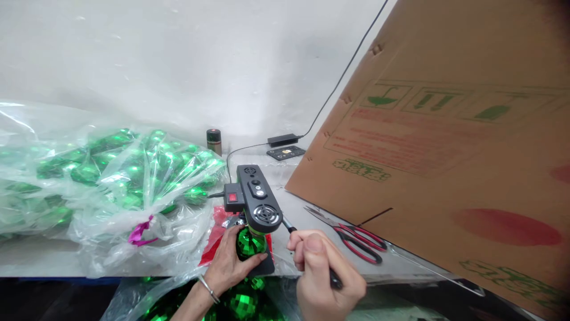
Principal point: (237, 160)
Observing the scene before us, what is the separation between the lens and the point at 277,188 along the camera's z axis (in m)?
0.545

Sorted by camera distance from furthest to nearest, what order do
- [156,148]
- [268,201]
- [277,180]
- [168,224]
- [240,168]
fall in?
[277,180], [156,148], [168,224], [240,168], [268,201]

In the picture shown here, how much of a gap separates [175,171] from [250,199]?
0.280 meters

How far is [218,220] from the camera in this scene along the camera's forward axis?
402 mm

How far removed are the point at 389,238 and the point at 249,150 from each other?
0.543 meters

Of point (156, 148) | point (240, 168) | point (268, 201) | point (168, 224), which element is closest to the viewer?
point (268, 201)

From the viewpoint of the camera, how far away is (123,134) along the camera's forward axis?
0.536 meters

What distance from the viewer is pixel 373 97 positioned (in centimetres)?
25.8

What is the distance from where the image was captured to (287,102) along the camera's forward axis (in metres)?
0.612

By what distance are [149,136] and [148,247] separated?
1.455 ft

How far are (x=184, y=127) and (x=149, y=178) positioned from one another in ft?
1.382

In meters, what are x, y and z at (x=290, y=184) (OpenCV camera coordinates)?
(0.188, 0.111, 0.489)

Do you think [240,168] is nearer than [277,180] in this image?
Yes

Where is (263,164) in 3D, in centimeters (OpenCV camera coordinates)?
(9.3, 1.8, 48.6)

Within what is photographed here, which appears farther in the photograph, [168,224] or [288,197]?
[288,197]

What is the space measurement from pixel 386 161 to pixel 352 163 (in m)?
0.058

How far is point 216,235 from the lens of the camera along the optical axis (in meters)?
0.356

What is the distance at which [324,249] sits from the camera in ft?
0.434

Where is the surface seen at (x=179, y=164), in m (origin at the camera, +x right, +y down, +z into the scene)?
(-0.176, 0.017, 0.419)

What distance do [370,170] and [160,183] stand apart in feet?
1.696

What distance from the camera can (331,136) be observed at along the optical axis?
33.7 centimetres

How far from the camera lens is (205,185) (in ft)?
1.225
